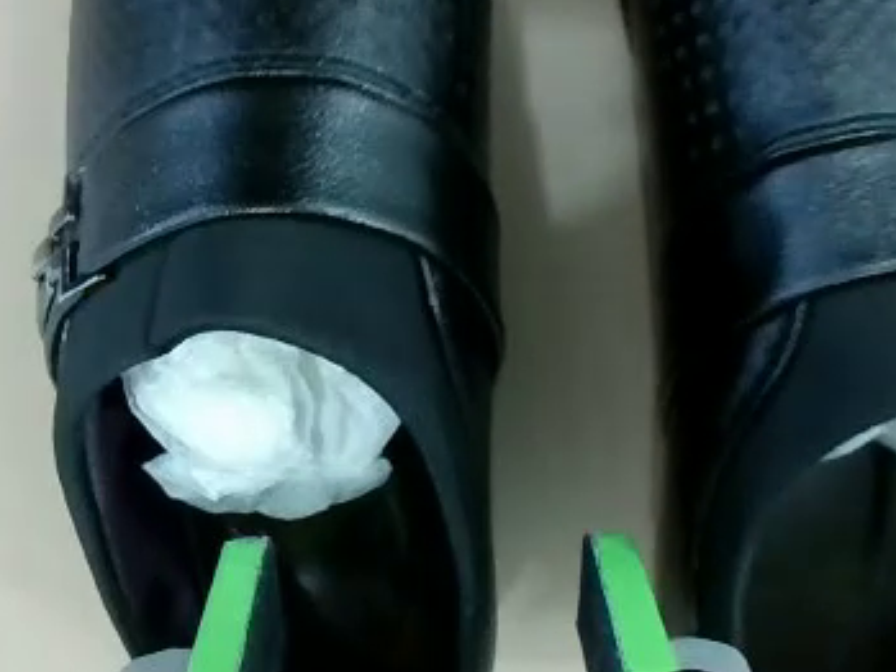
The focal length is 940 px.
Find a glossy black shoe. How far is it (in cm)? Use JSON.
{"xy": [278, 180], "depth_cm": 12.7}
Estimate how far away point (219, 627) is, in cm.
11.9
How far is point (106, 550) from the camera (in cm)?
15.1
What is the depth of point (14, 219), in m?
0.217
